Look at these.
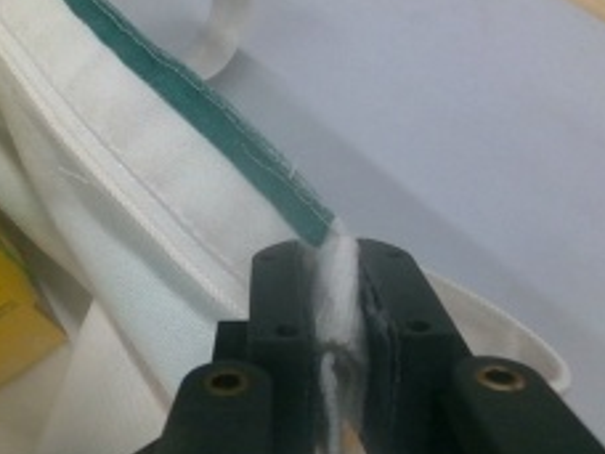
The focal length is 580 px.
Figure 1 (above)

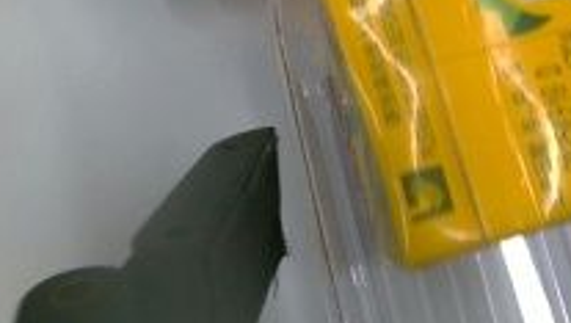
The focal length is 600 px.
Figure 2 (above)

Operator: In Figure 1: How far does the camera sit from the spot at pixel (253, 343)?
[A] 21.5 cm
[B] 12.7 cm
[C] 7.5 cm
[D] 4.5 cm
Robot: C
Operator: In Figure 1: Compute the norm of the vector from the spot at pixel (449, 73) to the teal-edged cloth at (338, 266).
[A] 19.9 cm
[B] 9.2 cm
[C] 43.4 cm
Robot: A
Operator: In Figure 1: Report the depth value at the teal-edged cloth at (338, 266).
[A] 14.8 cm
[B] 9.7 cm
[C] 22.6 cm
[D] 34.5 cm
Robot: B
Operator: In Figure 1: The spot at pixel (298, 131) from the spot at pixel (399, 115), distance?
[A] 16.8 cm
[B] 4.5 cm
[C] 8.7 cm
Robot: B
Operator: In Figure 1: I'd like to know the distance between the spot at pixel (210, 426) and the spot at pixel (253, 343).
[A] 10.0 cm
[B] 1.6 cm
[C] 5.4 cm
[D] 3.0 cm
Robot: B
